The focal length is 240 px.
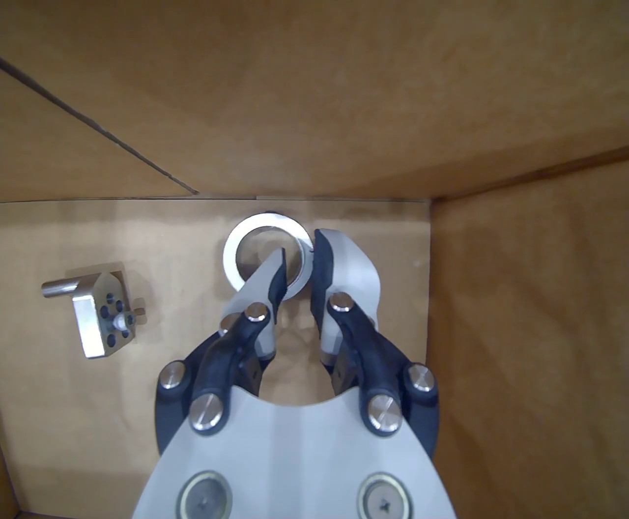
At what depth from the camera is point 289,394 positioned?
0.146 metres

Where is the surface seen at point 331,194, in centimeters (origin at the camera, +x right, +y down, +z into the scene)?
(1.6, -3.2, 13.4)

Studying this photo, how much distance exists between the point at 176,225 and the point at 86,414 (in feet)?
0.438

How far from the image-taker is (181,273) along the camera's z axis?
0.452ft

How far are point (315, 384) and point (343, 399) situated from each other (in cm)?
9.8

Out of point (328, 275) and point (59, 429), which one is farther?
point (59, 429)

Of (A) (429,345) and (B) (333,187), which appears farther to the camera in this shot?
(A) (429,345)

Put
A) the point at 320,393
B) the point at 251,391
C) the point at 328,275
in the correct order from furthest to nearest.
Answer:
the point at 320,393, the point at 328,275, the point at 251,391

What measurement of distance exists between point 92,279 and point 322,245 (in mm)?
117

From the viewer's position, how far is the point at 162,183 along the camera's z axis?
0.356 feet

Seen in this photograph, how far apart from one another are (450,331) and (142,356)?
0.603ft

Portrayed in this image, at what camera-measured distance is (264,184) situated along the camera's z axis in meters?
0.114

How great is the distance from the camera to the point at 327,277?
0.314 feet

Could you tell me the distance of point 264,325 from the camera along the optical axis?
8.2 centimetres

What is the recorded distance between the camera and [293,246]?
0.142 meters

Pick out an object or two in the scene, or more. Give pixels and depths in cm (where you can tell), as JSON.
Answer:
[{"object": "flat metal ring", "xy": [233, 255]}, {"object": "pin", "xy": [99, 309], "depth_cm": 11.2}]

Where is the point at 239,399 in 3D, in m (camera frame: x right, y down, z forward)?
(-0.017, 0.040, 0.062)

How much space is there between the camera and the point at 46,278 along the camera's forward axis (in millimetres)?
130
